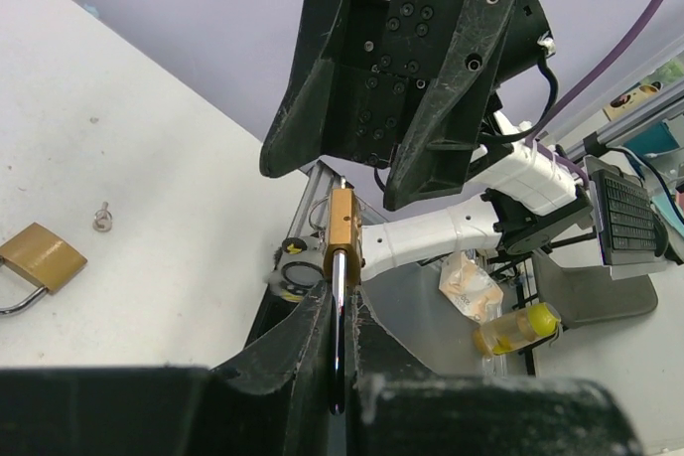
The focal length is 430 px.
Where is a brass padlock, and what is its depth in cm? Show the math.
Position in the image: (34, 253)
Opposite edges: (3, 245), (40, 298)
Size in pixels = sqrt((40 - 3)^2 + (298 - 245)^2) = 65 px
True size: about 6.4 cm
Depth = focal length * true size / size in pixels = 430 * 6.4 / 65 = 42.3 cm
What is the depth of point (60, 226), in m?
0.48
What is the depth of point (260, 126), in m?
0.82
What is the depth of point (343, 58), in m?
0.22
